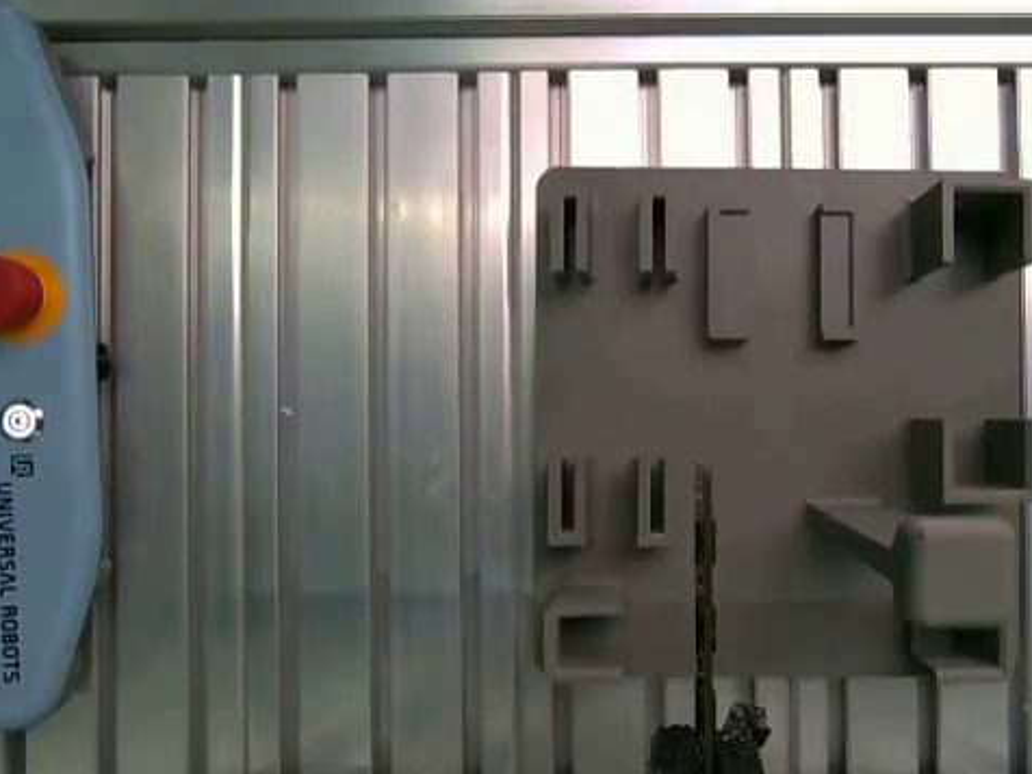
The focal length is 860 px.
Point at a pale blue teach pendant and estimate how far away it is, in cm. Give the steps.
Pixel: (22, 373)
Edge pixels: (30, 24), (30, 727)
Apparent size = 727 - 24 = 703 px
Actual size ≈ 28.2 cm
Distance from the camera = focal length · actual size / apparent size = 860 · 28.2 / 703 = 34.5 cm
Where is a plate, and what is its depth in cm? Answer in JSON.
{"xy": [824, 397], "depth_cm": 36.5}
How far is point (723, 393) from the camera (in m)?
0.36
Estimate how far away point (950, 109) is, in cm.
37.6
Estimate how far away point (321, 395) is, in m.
0.37
